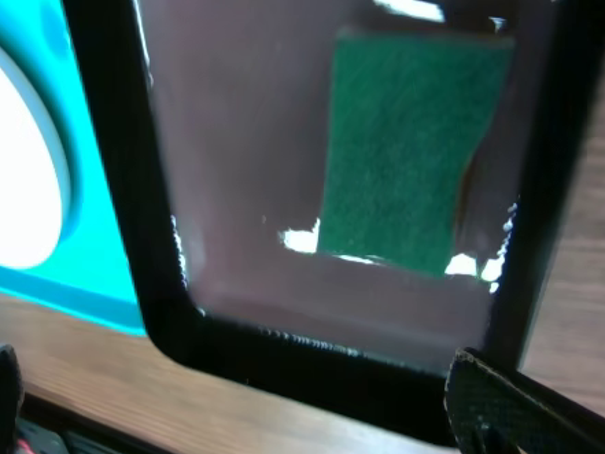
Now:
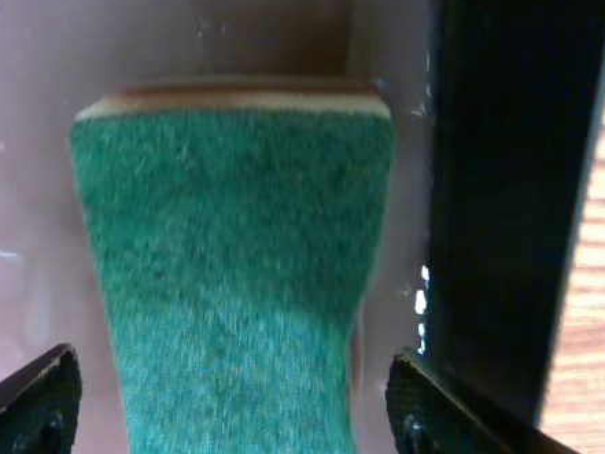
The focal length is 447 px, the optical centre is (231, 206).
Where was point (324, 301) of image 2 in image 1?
[451, 141]
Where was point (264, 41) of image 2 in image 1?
out of view
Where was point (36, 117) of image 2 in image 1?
[302, 29]
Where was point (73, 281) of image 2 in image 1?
[298, 132]
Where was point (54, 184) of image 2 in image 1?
[302, 70]
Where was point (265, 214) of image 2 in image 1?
[429, 88]
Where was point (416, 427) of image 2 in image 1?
on the gripper
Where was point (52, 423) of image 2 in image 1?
on the gripper
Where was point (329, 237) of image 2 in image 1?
[461, 105]
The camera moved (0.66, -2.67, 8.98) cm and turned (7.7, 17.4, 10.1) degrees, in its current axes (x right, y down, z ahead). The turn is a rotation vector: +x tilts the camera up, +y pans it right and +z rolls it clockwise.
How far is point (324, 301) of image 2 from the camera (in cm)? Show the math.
In image 1: (451, 141)
Lens distortion: small
Corrected for the turn = (451, 141) rotated by (-7.7, -17.4, -10.1) degrees = (291, 182)
Shift in y = 182 - 301 = -119 px
Pixels from centre = 182 - 206 = -24 px
Depth = (focal length * move down - pixels from centre * move ahead) / shift = (447 * (-2.67) - (-24) * 8.98) / (-119) = (-1193.49 - (-215.52)) / (-119) = -977.97 / (-119) = 8.2 cm
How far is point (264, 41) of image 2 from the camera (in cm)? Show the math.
In image 1: out of view, so can't triangulate
Depth by eye ~ 9.5 cm
